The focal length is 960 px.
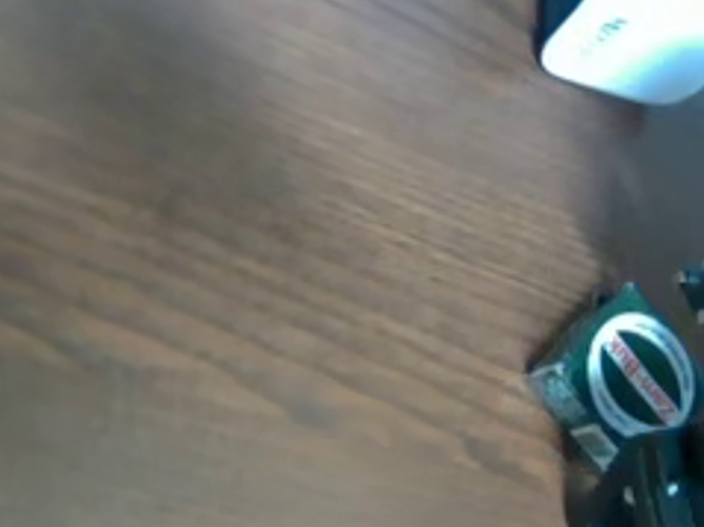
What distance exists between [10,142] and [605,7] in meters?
0.263

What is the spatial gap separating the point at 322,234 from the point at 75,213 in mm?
103

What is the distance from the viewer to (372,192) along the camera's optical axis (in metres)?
0.423

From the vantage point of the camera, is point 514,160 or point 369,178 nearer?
point 369,178

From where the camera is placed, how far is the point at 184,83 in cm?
40.0

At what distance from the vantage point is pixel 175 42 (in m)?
0.404

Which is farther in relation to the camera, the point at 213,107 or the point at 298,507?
the point at 213,107

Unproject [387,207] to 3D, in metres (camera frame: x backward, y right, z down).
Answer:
(-0.423, 0.014, -0.024)

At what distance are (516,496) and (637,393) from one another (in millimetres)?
69

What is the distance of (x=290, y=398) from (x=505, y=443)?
0.328ft

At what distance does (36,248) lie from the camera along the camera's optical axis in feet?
1.156

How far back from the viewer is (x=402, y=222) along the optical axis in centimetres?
42.5

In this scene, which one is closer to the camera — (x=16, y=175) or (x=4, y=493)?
(x=4, y=493)

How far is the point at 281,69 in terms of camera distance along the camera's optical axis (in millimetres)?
422

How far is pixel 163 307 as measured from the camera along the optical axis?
1.203 ft

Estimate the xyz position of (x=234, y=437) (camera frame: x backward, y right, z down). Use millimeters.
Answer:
(-363, -46, 67)

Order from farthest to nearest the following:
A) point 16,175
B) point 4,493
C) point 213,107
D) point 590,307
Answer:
point 590,307
point 213,107
point 16,175
point 4,493

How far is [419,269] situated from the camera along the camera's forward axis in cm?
42.1

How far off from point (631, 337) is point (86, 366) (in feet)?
0.767

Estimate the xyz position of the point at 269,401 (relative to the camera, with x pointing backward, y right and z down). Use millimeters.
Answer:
(-374, -33, 55)

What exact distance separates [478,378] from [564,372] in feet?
0.118

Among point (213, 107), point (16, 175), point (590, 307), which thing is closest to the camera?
point (16, 175)

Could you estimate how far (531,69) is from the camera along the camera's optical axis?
0.482 m
